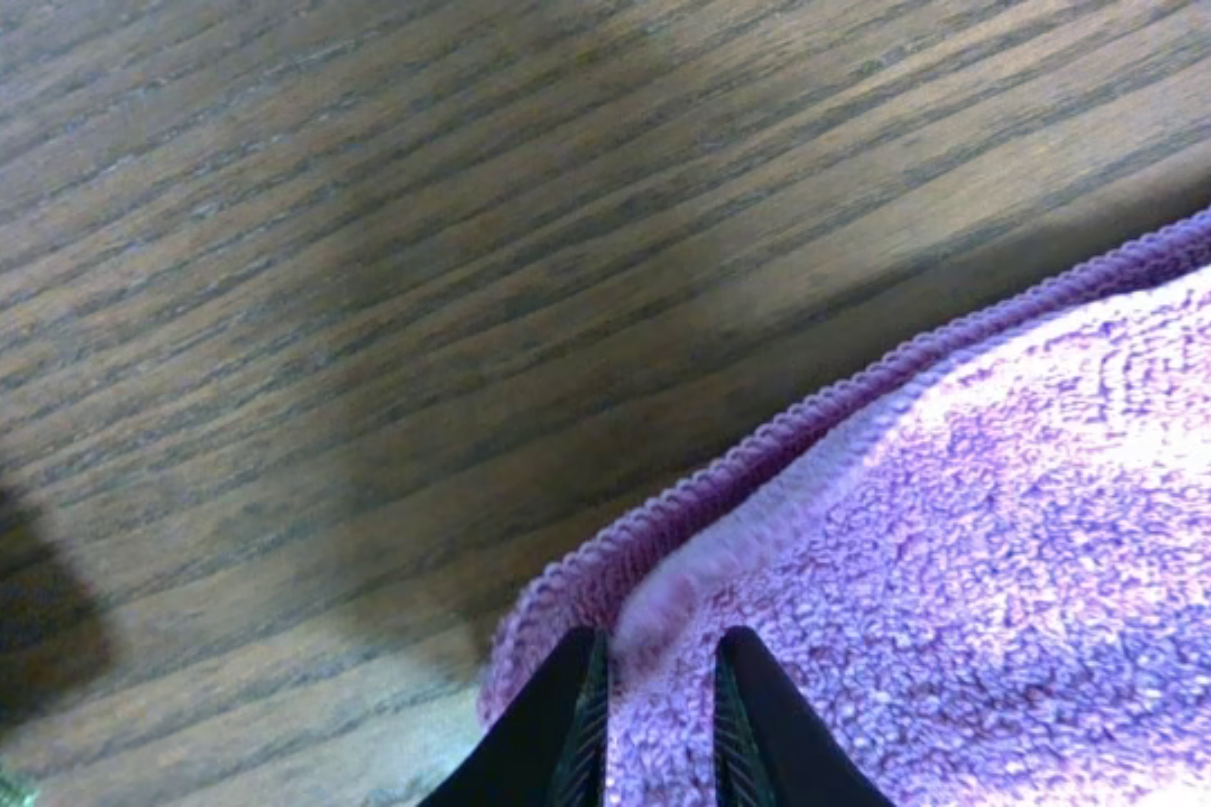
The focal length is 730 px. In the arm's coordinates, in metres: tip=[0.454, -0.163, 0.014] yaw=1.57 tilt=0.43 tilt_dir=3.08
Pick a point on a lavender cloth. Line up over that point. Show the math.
Lavender cloth: at (1030, 539)
Going straight down, the gripper lands at: (645, 637)
Offset right in the image: about 0.058 m
Offset up in the image: about 0.013 m
Image right, in the arm's axes = (cos(yaw), sin(yaw)) = (cos(1.57), sin(1.57)) = (0.001, 1.000)
Image up, in the arm's axes = (-sin(yaw), cos(yaw)) = (-1.000, 0.001)
Move = offset right * image right + offset up * image up = 0.058 * (0.001, 1.000) + 0.013 * (-1.000, 0.001) = (-0.013, 0.058) m
New position = tip + move = (0.454, -0.163) + (-0.013, 0.058) = (0.441, -0.105) m
Distance to move = sqrt((-0.013)^2 + 0.058^2) = 0.059 m
Already lined up (within 0.02 m)? 0.059 >= 0.02, so no
